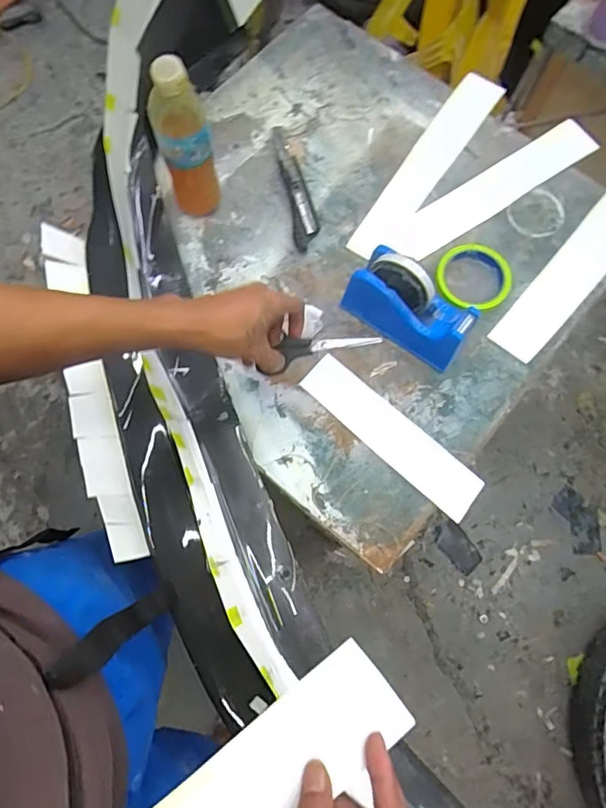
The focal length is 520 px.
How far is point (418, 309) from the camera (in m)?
0.604
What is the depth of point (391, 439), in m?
0.634
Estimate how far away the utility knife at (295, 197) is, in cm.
73.6
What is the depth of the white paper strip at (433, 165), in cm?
75.8
